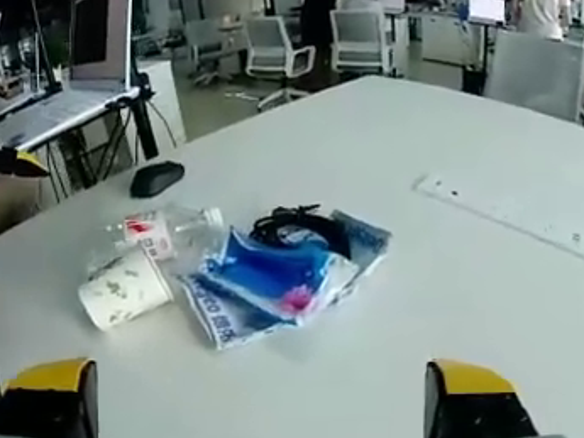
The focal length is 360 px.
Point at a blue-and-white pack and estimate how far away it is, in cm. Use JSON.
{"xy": [251, 291], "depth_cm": 31.9}
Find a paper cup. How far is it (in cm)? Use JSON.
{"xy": [126, 288], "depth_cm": 31.0}
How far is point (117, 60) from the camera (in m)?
0.577
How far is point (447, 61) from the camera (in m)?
4.378
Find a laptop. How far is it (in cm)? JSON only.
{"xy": [100, 31], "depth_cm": 60.8}
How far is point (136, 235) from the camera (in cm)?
38.3
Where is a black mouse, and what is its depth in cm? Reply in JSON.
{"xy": [156, 178], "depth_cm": 55.9}
